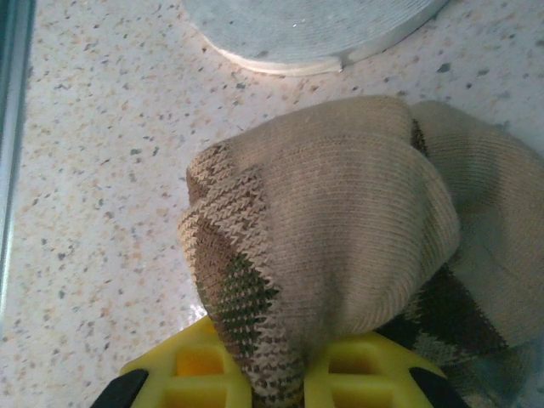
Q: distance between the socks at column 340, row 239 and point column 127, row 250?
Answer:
That's roughly 11 cm.
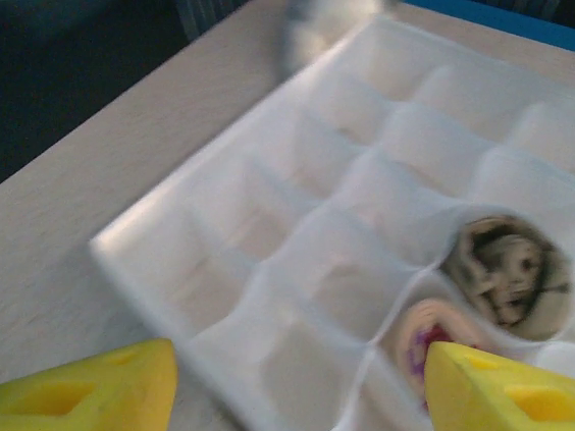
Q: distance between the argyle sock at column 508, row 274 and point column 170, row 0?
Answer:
That's roughly 49 cm.
